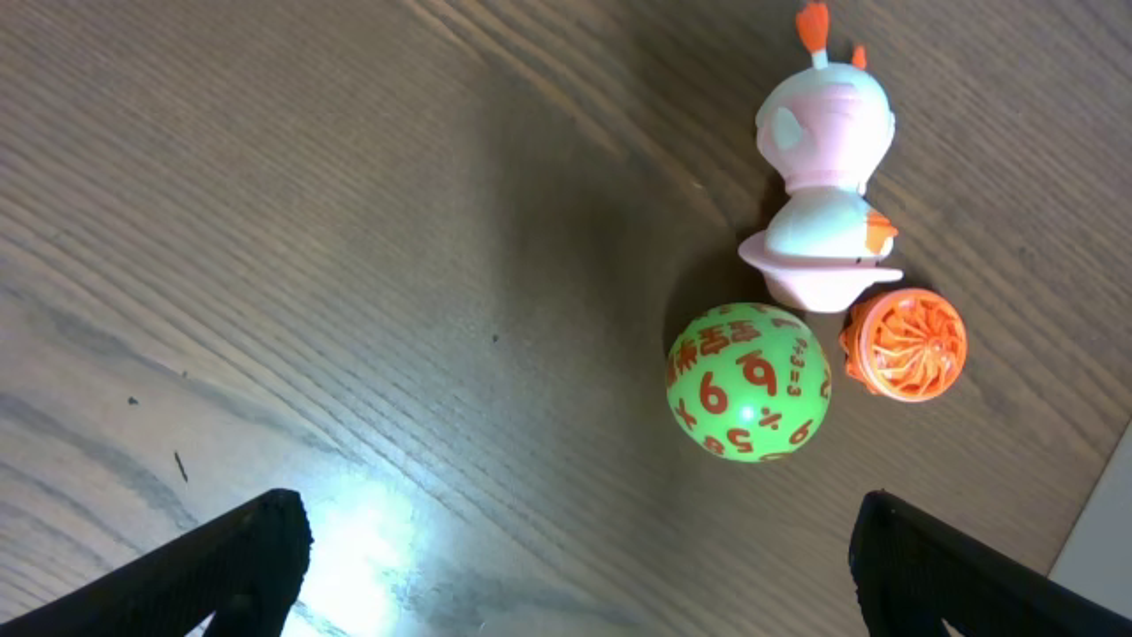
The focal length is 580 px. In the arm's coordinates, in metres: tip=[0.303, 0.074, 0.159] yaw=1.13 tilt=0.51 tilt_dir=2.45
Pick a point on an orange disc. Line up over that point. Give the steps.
Orange disc: at (906, 333)
Spot straight below the gripper: (516, 405)
Error right in the image ≈ 0.175 m
Error up in the image ≈ 0.034 m
Image right, in the arm's axes = (cos(yaw), sin(yaw)) = (cos(1.13), sin(1.13)) = (0.427, 0.904)
Image up, in the arm's axes = (-sin(yaw), cos(yaw)) = (-0.904, 0.427)
Move = error right × image right + error up × image up = 0.175 × (0.427, 0.904) + 0.034 × (-0.904, 0.427) = (0.044, 0.173) m
New position = tip + move = (0.303, 0.074) + (0.044, 0.173) = (0.347, 0.247) m
Length of the move = √(0.044² + 0.173²) = 0.179 m
Lined up to begin with (within 0.02 m)? 0.179 ≥ 0.02, so no
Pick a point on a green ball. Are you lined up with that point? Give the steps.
Green ball: at (749, 365)
Spot straight below the gripper: (516, 405)
Error right in the image ≈ 0.082 m
Error up in the image ≈ 0.021 m
Image right, in the arm's axes = (cos(yaw), sin(yaw)) = (cos(1.13), sin(1.13)) = (0.427, 0.904)
Image up, in the arm's axes = (-sin(yaw), cos(yaw)) = (-0.904, 0.427)
Move = error right × image right + error up × image up = 0.082 × (0.427, 0.904) + 0.021 × (-0.904, 0.427) = (0.016, 0.083) m
New position = tip + move = (0.303, 0.074) + (0.016, 0.083) = (0.319, 0.157) m
Length of the move = √(0.016² + 0.083²) = 0.085 m
Lined up (within 0.02 m)? 0.085 ≥ 0.02, so no
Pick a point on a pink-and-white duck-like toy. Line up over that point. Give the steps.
Pink-and-white duck-like toy: at (823, 121)
Spot straight below the gripper: (516, 405)
Error right in the image ≈ 0.121 m
Error up in the image ≈ 0.120 m
Image right, in the arm's axes = (cos(yaw), sin(yaw)) = (cos(1.13), sin(1.13)) = (0.427, 0.904)
Image up, in the arm's axes = (-sin(yaw), cos(yaw)) = (-0.904, 0.427)
Move = error right × image right + error up × image up = 0.121 × (0.427, 0.904) + 0.120 × (-0.904, 0.427) = (-0.057, 0.161) m
New position = tip + move = (0.303, 0.074) + (-0.057, 0.161) = (0.246, 0.235) m
Length of the move = √((-0.057)² + 0.161²) = 0.171 m
Lined up to begin with (within 0.02 m)? 0.171 ≥ 0.02, so no
